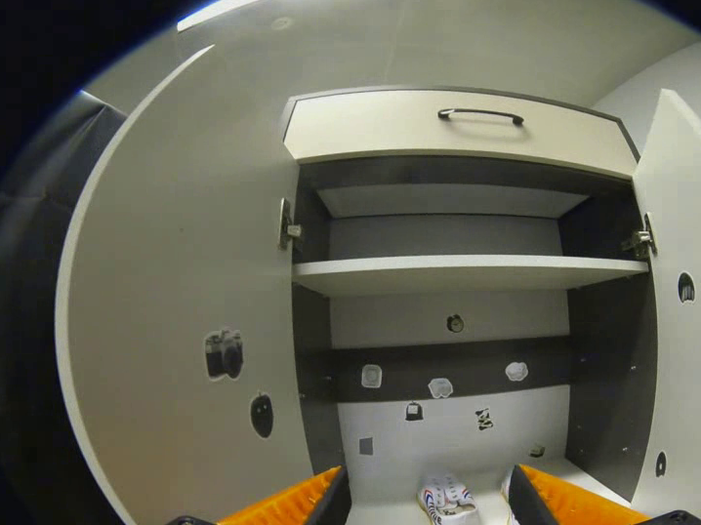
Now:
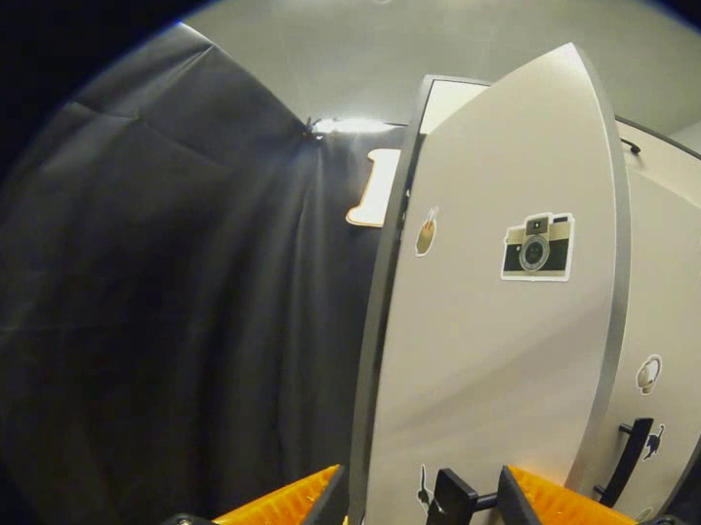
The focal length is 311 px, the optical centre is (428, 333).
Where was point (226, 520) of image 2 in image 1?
on the gripper
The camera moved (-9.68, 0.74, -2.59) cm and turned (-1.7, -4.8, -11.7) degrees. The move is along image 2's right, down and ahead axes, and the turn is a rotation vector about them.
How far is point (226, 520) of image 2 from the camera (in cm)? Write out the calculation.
Same point in image 1: it moves with the camera, so can't triangulate
Depth ≈ 7.1 cm
